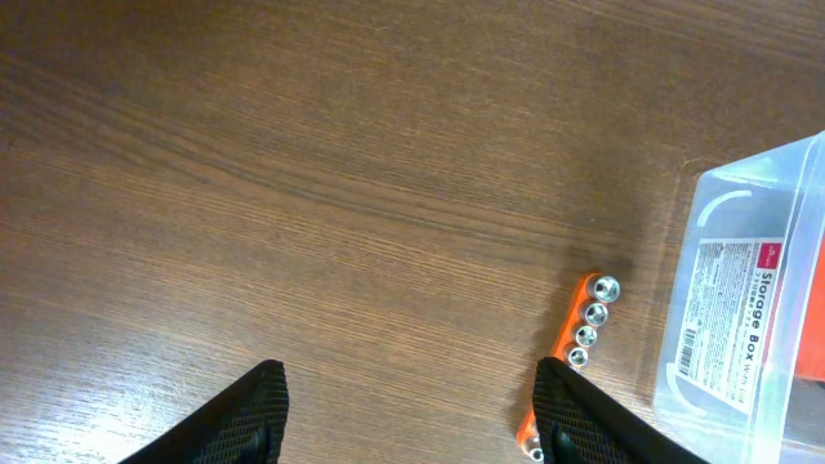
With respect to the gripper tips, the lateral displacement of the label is 169 millimetres right.
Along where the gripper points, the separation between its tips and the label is 106 millimetres.
